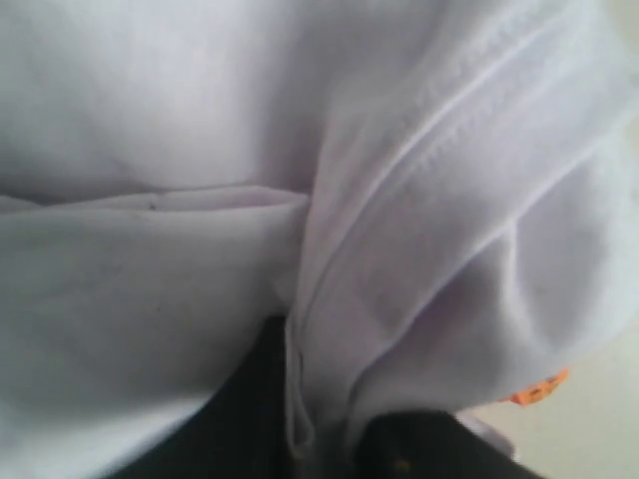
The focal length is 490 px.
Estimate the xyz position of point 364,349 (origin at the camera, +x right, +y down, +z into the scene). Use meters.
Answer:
(0.008, 0.022, 0.083)

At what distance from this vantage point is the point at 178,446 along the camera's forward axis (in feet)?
0.221

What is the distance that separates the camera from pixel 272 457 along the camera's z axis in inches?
2.68

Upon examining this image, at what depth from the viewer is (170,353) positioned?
0.094 m

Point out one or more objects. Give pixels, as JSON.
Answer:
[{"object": "small orange neck tag", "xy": [539, 387]}]

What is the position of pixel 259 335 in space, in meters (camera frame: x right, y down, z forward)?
(-0.013, 0.025, 0.108)

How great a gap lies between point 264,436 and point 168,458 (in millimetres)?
13

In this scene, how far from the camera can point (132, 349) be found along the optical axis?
0.092 metres

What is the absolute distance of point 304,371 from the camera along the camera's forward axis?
0.278ft

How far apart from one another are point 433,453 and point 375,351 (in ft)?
0.066

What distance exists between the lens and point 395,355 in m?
0.084

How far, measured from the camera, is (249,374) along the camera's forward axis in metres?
0.089

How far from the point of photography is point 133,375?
93mm

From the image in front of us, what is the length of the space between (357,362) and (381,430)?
1.2cm
